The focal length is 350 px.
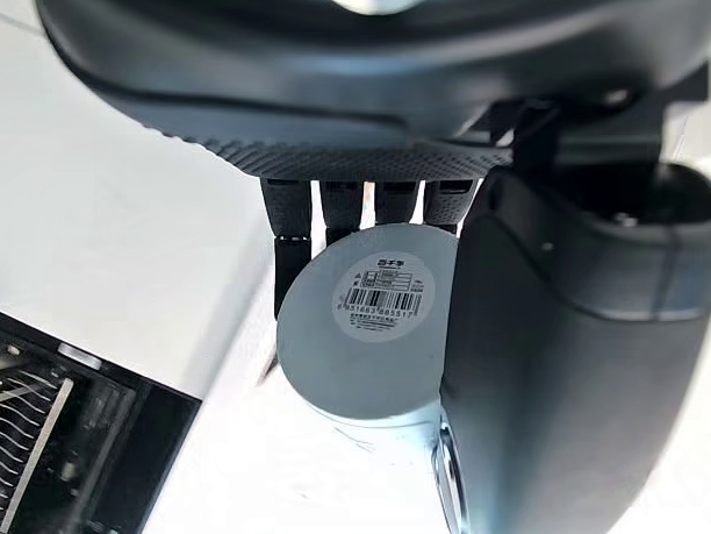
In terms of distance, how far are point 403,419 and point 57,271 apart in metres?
0.628

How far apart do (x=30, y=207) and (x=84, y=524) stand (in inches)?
18.74

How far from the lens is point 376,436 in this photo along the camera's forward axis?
3.67 inches

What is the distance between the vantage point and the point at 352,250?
0.124 m

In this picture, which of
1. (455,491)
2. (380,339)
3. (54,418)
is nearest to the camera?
(455,491)

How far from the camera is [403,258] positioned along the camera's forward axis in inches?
4.43

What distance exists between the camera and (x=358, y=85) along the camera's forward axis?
4.6 centimetres

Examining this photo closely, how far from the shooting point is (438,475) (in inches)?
3.72

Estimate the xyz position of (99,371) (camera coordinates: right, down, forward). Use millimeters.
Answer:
(-378, 155, 519)

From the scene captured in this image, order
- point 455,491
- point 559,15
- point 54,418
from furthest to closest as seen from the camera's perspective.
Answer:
1. point 54,418
2. point 455,491
3. point 559,15

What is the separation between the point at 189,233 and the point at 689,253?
56.8cm

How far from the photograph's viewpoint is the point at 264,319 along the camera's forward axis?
482mm

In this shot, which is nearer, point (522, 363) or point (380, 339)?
point (522, 363)

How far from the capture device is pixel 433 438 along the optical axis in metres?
0.093

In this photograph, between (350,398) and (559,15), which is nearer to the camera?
(559,15)

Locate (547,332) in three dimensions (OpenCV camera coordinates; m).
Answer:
(0.024, 0.008, 0.042)

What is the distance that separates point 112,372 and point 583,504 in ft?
2.048

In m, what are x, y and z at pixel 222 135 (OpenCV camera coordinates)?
(-0.023, -0.023, 0.063)

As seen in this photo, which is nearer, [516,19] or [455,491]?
[516,19]

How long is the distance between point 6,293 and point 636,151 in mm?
731

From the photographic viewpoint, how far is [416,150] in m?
0.075

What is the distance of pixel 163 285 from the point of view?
0.523 metres

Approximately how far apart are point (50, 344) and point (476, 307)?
0.669m
